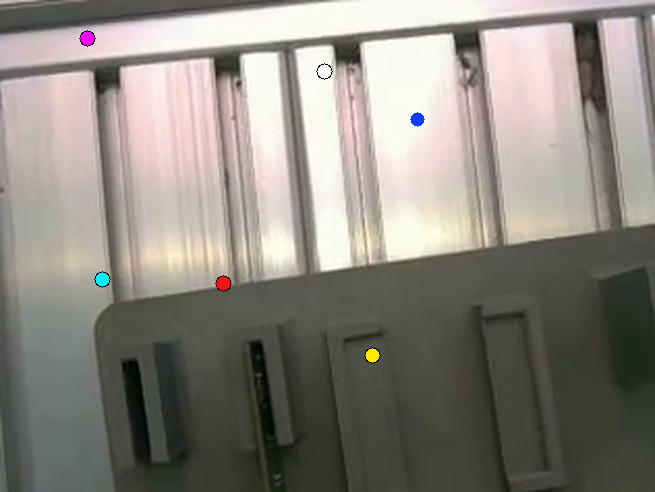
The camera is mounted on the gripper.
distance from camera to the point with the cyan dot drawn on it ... 10.5in
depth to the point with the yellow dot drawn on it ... 9.7in
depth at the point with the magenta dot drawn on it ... 11.0in
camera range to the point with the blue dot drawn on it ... 10.7in
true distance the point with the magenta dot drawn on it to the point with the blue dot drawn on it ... 4.4in
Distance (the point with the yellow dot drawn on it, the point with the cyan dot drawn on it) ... 3.6in
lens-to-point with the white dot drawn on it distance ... 10.9in
